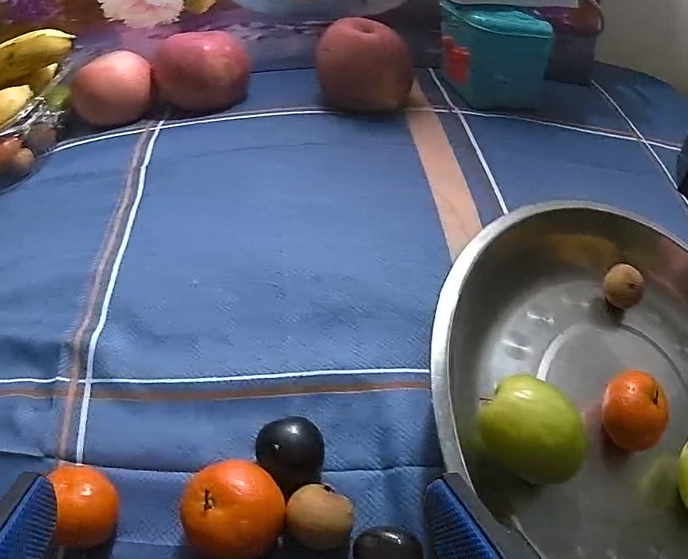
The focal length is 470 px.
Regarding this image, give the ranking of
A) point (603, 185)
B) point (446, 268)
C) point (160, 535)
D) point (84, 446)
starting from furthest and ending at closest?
point (603, 185) > point (446, 268) > point (84, 446) > point (160, 535)

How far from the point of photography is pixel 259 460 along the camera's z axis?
6.79 inches

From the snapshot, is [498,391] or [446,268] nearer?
[498,391]

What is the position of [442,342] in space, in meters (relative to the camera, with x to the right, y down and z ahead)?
(0.041, 0.025, 0.189)

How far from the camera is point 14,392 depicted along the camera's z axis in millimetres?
195

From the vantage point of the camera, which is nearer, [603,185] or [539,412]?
[539,412]

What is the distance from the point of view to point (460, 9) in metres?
0.32

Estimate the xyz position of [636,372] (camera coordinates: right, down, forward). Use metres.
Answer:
(0.144, 0.037, 0.191)

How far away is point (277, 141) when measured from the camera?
12.73 inches

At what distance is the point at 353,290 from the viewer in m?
0.24

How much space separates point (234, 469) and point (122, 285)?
0.455ft

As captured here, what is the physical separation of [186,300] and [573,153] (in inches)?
12.26

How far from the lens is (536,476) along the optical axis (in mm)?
167

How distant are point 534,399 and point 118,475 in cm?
17.9

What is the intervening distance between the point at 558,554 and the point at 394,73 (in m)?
0.31

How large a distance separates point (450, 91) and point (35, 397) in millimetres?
390

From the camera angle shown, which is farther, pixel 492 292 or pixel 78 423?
pixel 492 292

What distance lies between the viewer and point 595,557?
160 mm

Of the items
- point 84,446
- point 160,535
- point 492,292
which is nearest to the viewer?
point 160,535

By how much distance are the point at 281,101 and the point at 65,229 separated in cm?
19.7

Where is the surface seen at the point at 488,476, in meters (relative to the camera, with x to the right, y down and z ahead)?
(0.065, 0.080, 0.181)

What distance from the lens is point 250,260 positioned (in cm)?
25.3

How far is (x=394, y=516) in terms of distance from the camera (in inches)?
6.75
